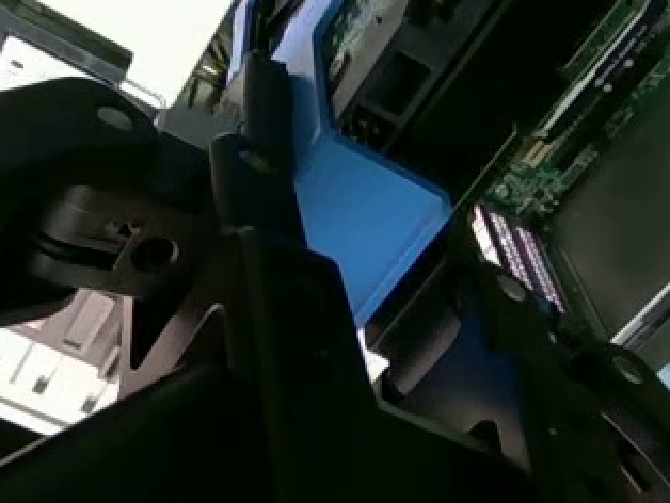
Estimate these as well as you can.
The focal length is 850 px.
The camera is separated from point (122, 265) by 4 inches.
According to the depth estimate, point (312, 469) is 3 inches from the camera.
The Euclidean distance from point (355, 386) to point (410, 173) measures 2 inches.
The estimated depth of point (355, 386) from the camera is 3 inches.
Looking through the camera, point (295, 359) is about 3 inches away.
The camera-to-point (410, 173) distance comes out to 5 inches.
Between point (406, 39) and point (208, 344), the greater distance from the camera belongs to point (406, 39).
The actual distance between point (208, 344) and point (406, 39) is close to 2 inches.
